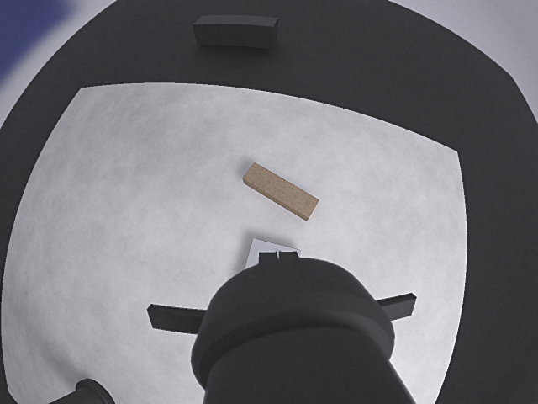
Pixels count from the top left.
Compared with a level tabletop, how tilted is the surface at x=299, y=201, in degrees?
0

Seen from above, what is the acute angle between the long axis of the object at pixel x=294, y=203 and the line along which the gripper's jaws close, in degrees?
34

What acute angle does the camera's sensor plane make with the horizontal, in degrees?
19

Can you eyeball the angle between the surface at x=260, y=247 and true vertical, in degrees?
90

